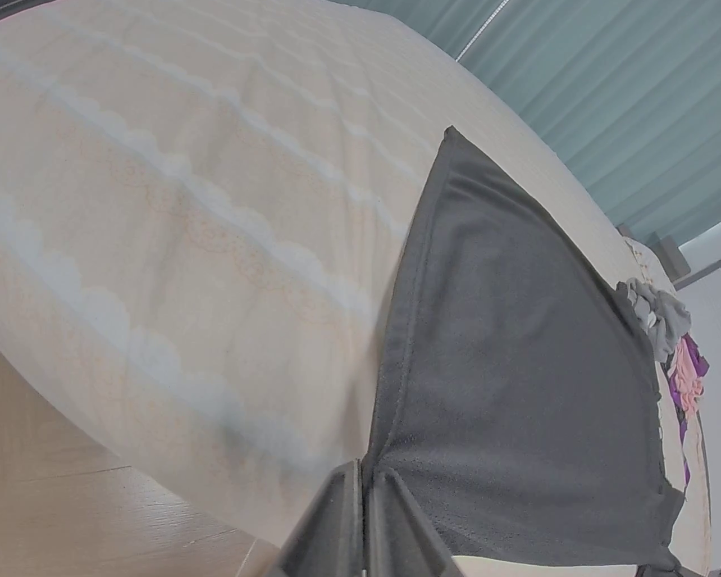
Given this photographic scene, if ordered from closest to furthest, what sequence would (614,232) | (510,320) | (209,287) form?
(209,287)
(510,320)
(614,232)

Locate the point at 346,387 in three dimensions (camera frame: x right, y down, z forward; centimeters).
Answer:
(-0.7, 4.4, 12.5)

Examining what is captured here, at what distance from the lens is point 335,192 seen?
0.185 m

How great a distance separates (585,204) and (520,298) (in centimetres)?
90.3

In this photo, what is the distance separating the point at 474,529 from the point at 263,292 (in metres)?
0.166

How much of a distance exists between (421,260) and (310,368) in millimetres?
103

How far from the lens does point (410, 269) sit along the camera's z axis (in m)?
0.178

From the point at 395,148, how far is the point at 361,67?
7.43 inches

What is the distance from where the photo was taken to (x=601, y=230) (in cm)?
76.7

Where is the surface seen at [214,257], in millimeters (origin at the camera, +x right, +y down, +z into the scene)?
(-66, -15, 124)

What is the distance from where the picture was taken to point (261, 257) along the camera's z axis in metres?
0.136

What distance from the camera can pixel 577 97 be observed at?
1.148 metres

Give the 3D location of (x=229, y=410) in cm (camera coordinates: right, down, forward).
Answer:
(-5.0, 4.6, 10.0)

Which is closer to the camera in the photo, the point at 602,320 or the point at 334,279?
the point at 334,279

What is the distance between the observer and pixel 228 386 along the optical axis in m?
0.103

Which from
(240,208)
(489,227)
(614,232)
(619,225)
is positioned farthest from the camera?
(619,225)

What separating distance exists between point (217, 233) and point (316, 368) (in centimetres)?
7.9

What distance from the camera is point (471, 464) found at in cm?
13.2

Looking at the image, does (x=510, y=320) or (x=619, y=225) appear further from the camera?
(x=619, y=225)

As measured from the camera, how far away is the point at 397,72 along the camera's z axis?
41.5 cm

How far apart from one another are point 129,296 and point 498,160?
0.494 m

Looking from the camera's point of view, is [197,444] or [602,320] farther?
[602,320]

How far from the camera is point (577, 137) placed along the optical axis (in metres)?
1.274
